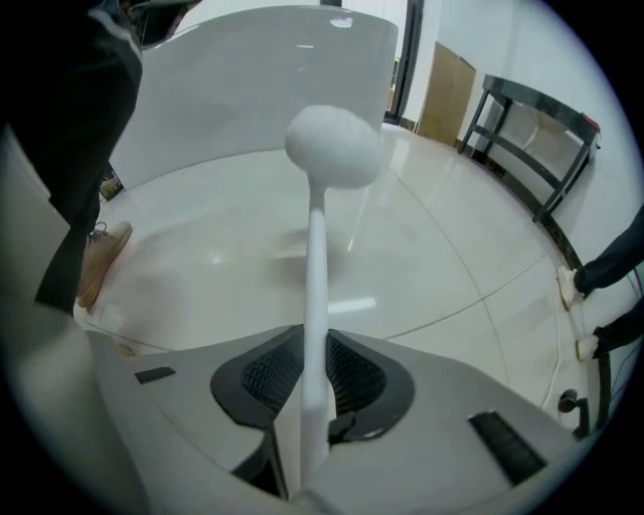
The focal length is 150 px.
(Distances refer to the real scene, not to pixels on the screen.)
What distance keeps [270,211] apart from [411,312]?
1.039 feet

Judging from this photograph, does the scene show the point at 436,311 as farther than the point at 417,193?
No

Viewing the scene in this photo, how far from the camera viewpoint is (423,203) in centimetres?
35.9

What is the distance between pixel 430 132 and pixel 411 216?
170.7cm

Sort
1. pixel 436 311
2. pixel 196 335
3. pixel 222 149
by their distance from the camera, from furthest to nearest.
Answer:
pixel 222 149 → pixel 436 311 → pixel 196 335

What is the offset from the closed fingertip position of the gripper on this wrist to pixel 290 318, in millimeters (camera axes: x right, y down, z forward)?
(-33, 33, 81)

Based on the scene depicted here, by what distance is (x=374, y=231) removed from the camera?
284 millimetres

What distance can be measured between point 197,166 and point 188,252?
0.521 metres

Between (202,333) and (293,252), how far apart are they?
183mm

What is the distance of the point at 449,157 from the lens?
802 millimetres

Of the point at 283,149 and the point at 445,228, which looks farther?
the point at 283,149

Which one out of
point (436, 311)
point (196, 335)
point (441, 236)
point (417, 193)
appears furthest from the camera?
point (417, 193)

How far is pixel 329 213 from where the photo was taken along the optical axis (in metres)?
0.309

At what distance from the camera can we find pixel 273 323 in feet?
0.598

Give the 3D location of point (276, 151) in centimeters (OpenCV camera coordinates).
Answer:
(-18.2, -41.1, 53.6)

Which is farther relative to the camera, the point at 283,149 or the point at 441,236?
the point at 283,149

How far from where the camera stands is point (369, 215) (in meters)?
0.311

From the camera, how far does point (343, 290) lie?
214 millimetres

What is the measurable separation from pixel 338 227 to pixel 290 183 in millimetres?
200

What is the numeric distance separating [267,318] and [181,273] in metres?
0.187

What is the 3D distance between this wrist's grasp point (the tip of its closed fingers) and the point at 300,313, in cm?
9.2

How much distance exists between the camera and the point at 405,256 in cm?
25.2

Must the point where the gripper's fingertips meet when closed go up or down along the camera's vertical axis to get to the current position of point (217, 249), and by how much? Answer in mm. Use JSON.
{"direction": "up", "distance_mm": 58}

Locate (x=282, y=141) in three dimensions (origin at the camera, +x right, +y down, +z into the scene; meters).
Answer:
(-0.157, -0.450, 0.522)

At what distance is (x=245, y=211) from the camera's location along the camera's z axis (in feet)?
1.010

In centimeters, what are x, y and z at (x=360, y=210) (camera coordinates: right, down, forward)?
(8.6, -9.2, 32.0)

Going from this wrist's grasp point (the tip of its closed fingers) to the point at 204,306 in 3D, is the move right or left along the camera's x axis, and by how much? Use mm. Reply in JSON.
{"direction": "left", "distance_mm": 166}
